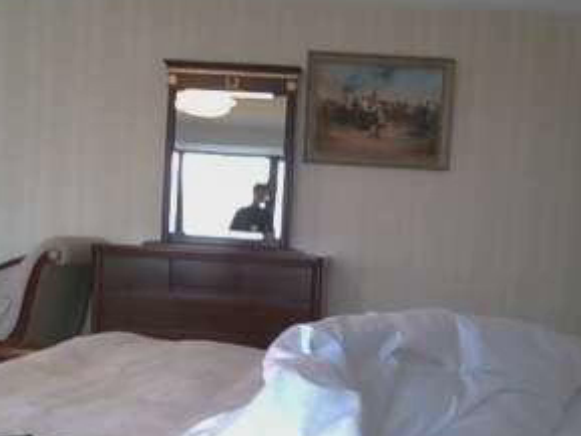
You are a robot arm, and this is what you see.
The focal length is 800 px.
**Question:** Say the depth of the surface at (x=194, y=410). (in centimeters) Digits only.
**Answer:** 154

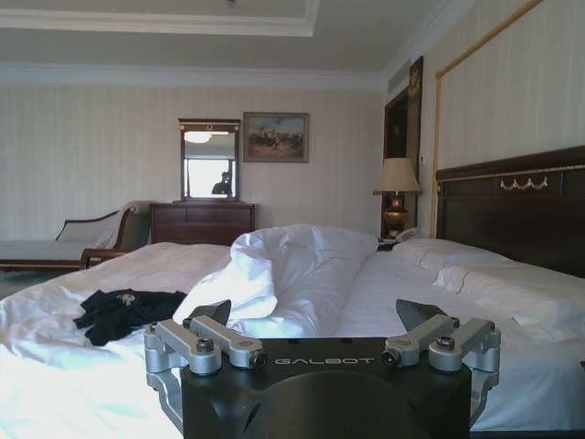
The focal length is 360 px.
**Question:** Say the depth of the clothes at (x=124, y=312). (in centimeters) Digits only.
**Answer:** 100

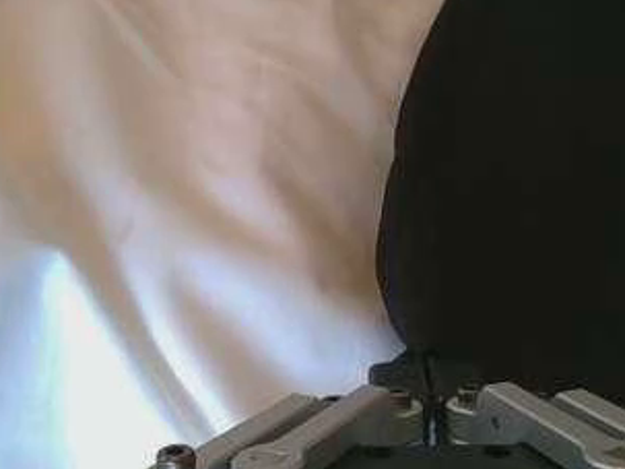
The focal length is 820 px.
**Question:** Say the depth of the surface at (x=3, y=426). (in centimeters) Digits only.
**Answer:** 21

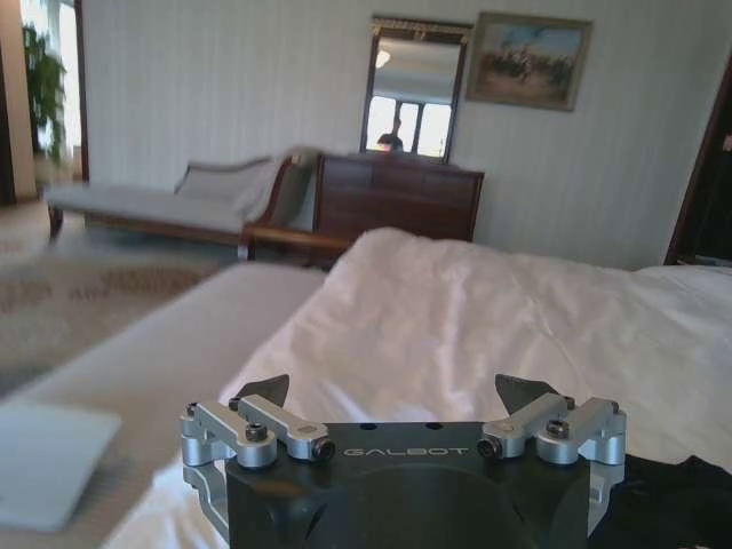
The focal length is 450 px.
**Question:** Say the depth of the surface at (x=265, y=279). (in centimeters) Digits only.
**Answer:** 156

